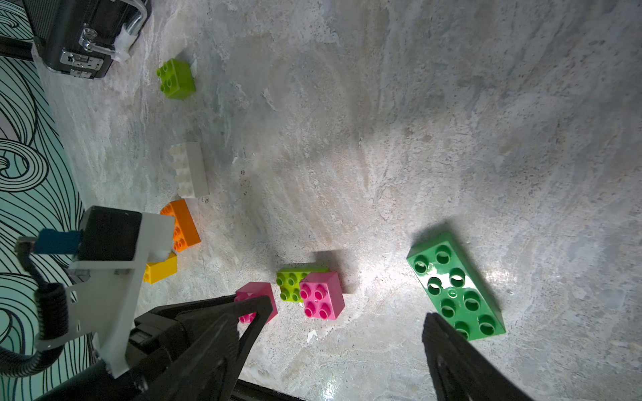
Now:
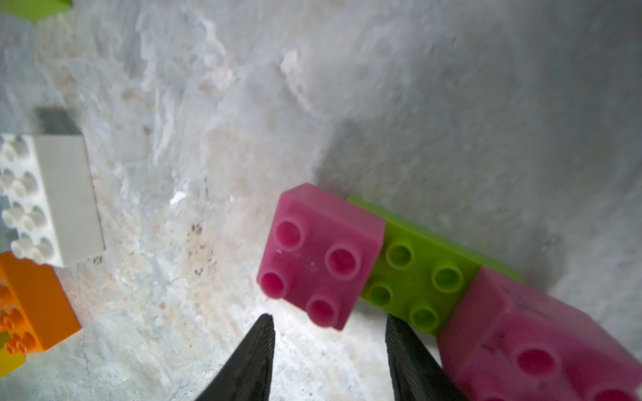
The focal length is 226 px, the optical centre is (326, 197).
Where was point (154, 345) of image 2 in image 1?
[231, 240]
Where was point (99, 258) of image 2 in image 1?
[207, 199]
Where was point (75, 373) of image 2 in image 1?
[199, 267]
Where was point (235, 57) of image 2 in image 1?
[249, 94]
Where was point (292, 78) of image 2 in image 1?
[268, 97]
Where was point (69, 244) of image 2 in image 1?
[196, 189]
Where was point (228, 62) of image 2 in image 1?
[247, 97]
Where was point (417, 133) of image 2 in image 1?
[312, 106]
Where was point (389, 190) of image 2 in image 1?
[307, 132]
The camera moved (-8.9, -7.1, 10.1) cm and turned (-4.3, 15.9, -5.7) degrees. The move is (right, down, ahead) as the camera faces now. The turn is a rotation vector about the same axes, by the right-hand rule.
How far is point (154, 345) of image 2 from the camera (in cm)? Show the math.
In image 1: (231, 240)
Lens distortion: small, but non-square pixels can throw off triangulation
Depth by eye ≈ 13.8 cm
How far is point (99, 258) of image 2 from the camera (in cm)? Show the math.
In image 1: (207, 199)
Lens distortion: small
Without the rotation = (207, 199) rotated by (4.3, -15.9, 5.7) degrees = (111, 162)
Disparity in y = 162 - 258 = -96 px
Pixels from centre = 162 - 197 = -35 px
Depth = (focal length * move down - pixels from centre * move ahead) / disparity = (226 * (-7.1) - (-35) * 10.1) / (-96) = (-1604.6 - (-353.5)) / (-96) = -1251.1 / (-96) = 13.0 cm
